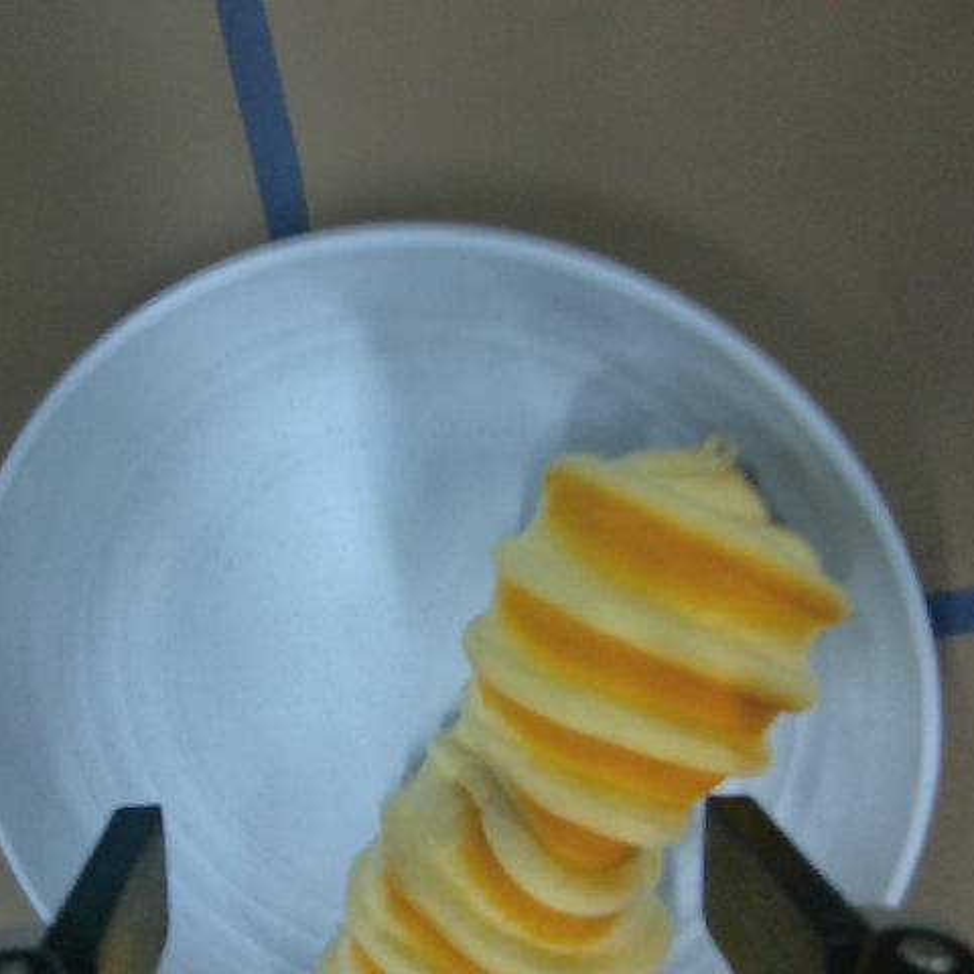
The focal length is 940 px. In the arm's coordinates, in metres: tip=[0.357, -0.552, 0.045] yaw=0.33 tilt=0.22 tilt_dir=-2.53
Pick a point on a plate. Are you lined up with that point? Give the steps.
Plate: pixel (244, 518)
Spot straight below the gripper: (446, 759)
Offset right in the picture ≈ -0.051 m
Offset up in the picture ≈ 0.041 m
Picture right, in the arm's axes = (cos(yaw), sin(yaw)) = (cos(0.33), sin(0.33)) = (0.946, 0.324)
Picture up, in the arm's axes = (-sin(yaw), cos(yaw)) = (-0.324, 0.946)
Move = offset right · picture right + offset up · picture up = -0.051 · (0.946, 0.324) + 0.041 · (-0.324, 0.946) = (-0.062, 0.022) m
Target = tip + move = (0.357, -0.552) + (-0.062, 0.022) = (0.295, -0.530) m
Distance to move = √((-0.062)² + 0.022²) = 0.066 m
Lined up (within 0.02 m)? 0.066 ≥ 0.02, so no
